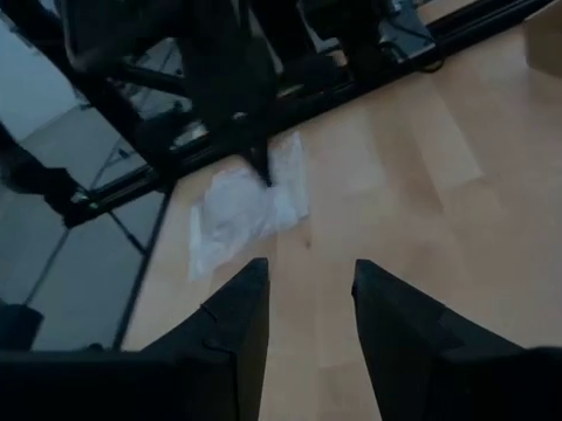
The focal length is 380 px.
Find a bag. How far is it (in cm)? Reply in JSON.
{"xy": [232, 222], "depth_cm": 49.1}
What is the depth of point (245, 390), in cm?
6.8
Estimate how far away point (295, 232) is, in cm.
42.0
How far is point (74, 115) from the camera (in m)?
4.75
